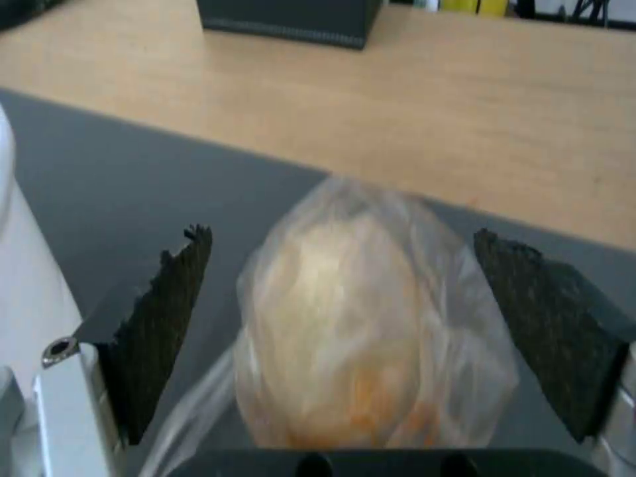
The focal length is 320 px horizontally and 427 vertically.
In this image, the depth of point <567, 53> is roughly 329 millimeters.
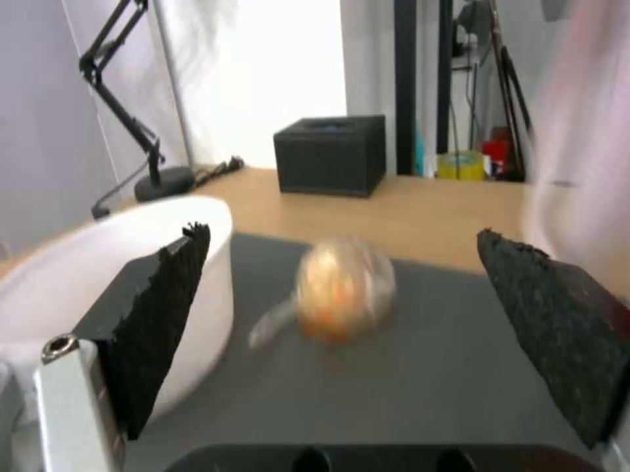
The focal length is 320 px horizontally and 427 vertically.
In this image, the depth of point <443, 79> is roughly 1177 millimeters.
